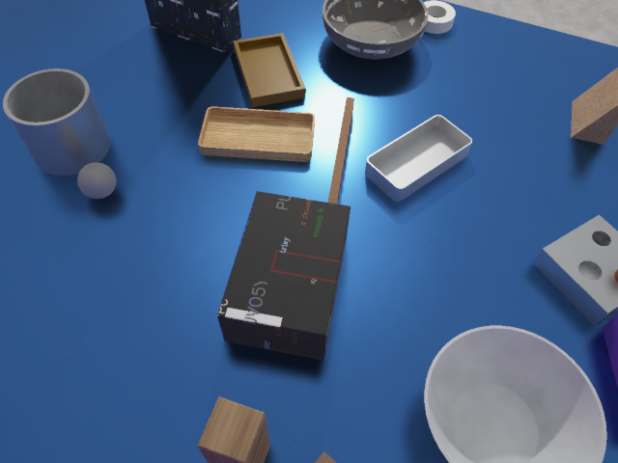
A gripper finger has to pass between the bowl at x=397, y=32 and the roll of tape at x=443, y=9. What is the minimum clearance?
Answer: 1.5 cm
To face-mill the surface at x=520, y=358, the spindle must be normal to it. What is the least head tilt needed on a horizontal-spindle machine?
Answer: 31 deg
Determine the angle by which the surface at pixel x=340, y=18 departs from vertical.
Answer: 47 deg
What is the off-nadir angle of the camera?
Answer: 35 deg
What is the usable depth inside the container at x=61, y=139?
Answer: 8.3 cm
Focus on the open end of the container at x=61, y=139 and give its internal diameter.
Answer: 8.7 cm
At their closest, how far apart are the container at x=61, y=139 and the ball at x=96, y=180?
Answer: 2.2 cm
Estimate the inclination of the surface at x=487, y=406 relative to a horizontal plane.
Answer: 0 deg
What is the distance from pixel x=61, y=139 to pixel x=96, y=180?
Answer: 6.4 cm
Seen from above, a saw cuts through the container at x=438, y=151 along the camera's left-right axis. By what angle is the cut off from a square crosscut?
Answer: 50 deg
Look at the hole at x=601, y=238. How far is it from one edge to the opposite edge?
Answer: 2.0 cm
